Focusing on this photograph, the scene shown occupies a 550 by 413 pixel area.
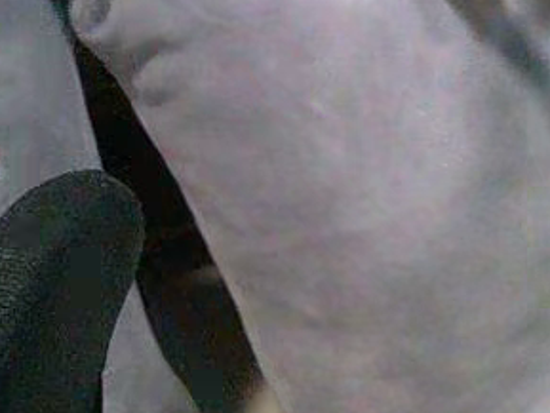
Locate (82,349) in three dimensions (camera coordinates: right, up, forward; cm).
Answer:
(-2.0, -1.5, 8.3)

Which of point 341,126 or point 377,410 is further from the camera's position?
point 377,410

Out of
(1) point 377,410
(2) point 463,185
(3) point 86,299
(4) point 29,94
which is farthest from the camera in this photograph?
(1) point 377,410

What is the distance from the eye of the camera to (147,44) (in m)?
0.295

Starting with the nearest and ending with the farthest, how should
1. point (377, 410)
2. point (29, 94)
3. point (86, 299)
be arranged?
point (86, 299), point (29, 94), point (377, 410)

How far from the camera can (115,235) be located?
0.094 metres

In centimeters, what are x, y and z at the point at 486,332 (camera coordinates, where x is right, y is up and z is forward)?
(10.0, -5.9, 37.0)

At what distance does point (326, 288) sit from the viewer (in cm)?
35.0

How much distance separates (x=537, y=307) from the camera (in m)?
0.377

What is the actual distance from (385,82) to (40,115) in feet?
0.432

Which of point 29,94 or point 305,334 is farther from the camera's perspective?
point 305,334

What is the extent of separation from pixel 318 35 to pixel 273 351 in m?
0.174

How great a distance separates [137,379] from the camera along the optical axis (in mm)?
371

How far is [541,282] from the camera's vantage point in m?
0.370

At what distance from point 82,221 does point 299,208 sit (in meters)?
0.246

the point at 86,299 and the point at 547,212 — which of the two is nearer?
the point at 86,299

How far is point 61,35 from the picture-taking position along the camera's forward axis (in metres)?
0.284

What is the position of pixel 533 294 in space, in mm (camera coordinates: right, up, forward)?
(123, -41, 371)

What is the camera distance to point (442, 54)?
0.309 meters

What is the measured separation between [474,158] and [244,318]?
0.489 ft

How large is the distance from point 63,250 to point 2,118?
212 millimetres

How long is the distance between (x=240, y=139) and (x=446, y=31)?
0.093 metres

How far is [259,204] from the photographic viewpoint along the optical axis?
1.084 ft
